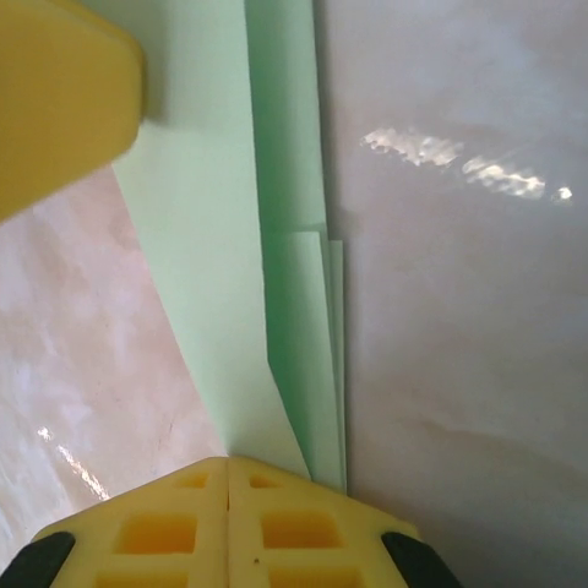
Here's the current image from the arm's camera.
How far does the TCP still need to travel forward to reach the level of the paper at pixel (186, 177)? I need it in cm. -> 1.1 centimeters.
